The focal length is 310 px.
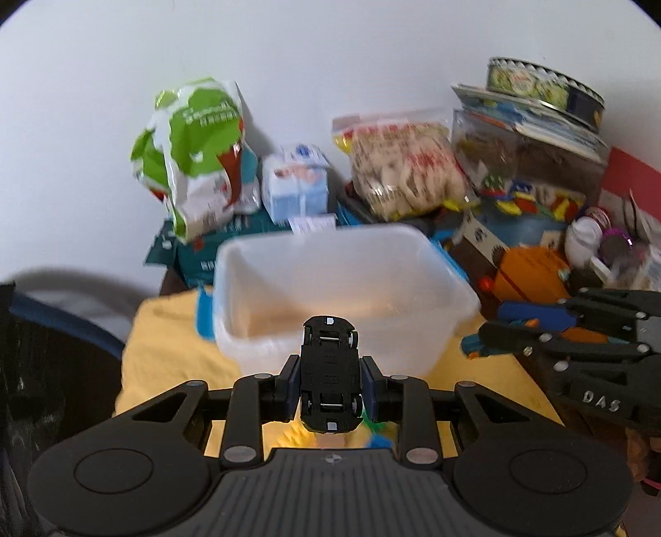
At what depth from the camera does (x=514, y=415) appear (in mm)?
72

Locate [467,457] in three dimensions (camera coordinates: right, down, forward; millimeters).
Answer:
(30, 36, 56)

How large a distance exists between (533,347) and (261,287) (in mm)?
349

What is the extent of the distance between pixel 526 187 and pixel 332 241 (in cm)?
44.8

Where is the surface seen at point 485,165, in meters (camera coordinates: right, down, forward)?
(0.325, -0.265, 0.543)

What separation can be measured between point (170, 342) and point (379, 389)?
398mm

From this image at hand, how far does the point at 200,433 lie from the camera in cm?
7.8

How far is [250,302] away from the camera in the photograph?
43.0cm

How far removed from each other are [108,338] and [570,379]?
0.818 metres

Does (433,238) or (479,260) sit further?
(479,260)

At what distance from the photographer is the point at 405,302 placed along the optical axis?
0.473m

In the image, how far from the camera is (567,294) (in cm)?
40.1

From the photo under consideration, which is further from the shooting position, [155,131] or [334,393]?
[155,131]

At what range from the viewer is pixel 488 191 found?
545mm

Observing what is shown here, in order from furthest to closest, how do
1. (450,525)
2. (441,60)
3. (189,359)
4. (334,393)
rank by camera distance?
(441,60) → (189,359) → (334,393) → (450,525)

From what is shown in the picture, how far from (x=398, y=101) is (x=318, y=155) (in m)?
0.247

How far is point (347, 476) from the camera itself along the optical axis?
0.176ft

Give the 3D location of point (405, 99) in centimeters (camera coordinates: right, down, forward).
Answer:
(17.3, -43.6, 58.0)

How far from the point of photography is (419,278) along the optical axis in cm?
41.6

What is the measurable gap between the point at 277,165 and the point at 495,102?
44.6cm

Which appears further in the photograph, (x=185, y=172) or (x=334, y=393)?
(x=185, y=172)

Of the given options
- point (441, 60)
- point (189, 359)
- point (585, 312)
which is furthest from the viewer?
point (441, 60)

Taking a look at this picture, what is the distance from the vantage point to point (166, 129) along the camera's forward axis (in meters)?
0.399
